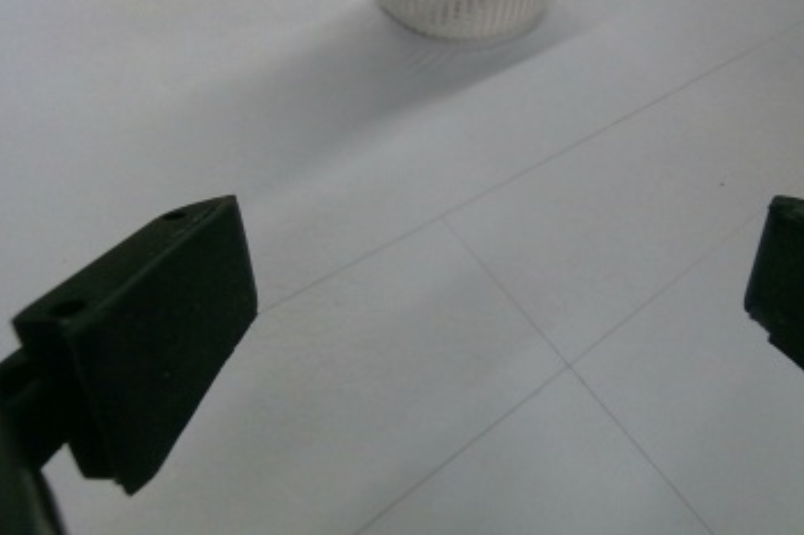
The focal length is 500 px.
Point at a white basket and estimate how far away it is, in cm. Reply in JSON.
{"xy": [465, 8], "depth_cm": 29.5}
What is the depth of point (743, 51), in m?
0.35
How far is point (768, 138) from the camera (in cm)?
30.8
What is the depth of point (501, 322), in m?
0.22
